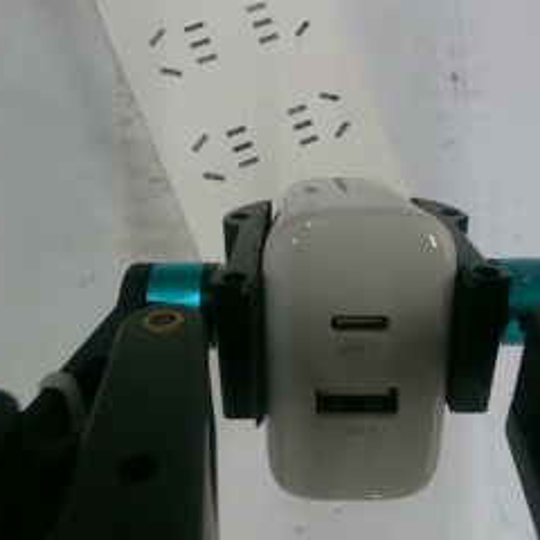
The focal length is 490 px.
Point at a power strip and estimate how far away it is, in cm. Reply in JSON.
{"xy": [244, 73], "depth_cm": 18.6}
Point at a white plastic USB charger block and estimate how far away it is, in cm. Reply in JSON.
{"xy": [358, 268], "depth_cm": 8.3}
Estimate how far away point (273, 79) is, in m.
0.188
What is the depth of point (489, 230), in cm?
23.5
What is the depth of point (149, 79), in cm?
18.1
